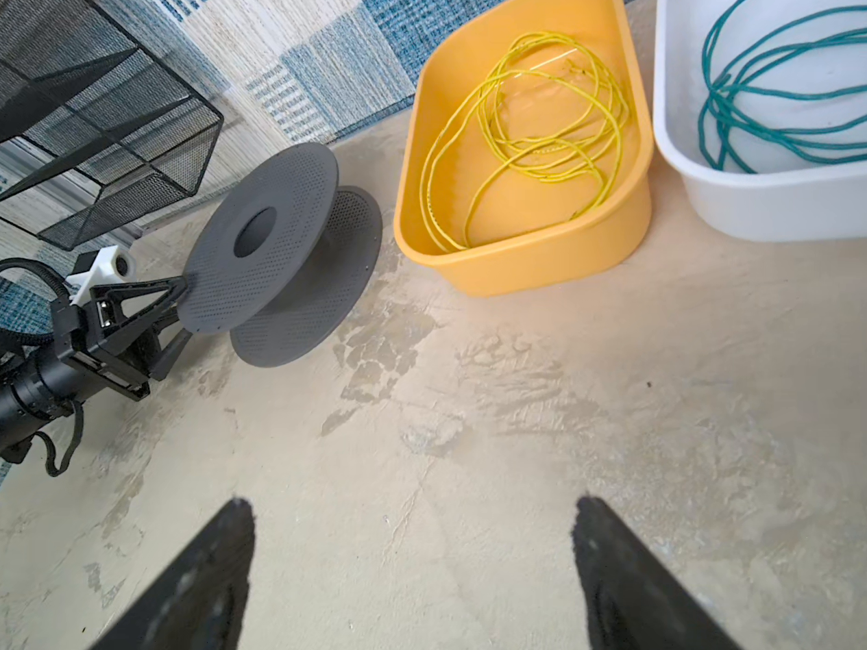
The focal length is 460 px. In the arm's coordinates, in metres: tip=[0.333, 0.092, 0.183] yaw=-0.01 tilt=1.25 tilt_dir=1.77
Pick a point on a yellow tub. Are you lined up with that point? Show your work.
Yellow tub: at (540, 267)
Going straight down, the gripper lands at: (618, 621)
Gap right in the image ~ 0.011 m, after correcting for the viewing angle (in raw pixels, the point is left of the landing spot)
Gap up in the image ~ 0.156 m
Image right, in the arm's axes = (cos(yaw), sin(yaw)) = (cos(-0.01), sin(-0.01)) = (1.000, -0.010)
Image up, in the arm's axes = (-sin(yaw), cos(yaw)) = (0.010, 1.000)
Move = gap right * image right + gap up * image up = 0.011 * (1.000, -0.010) + 0.156 * (0.010, 1.000) = (0.013, 0.156) m
Goal = tip + move = (0.333, 0.092) + (0.013, 0.156) = (0.346, 0.248) m
Length of the move = sqrt(0.013**2 + 0.156**2) = 0.157 m
Lined up (within 0.02 m)? 0.157 >= 0.02, so no
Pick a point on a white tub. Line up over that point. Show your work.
White tub: at (831, 202)
Going straight down, the gripper lands at: (618, 621)
Gap right in the image ~ 0.140 m
Gap up in the image ~ 0.124 m
Image right, in the arm's axes = (cos(yaw), sin(yaw)) = (cos(-0.01), sin(-0.01)) = (1.000, -0.010)
Image up, in the arm's axes = (-sin(yaw), cos(yaw)) = (0.010, 1.000)
Move = gap right * image right + gap up * image up = 0.140 * (1.000, -0.010) + 0.124 * (0.010, 1.000) = (0.141, 0.123) m
Goal = tip + move = (0.333, 0.092) + (0.141, 0.123) = (0.474, 0.215) m
Length of the move = sqrt(0.141**2 + 0.123**2) = 0.187 m
Lined up before moving (within 0.02 m)? 0.187 >= 0.02, so no
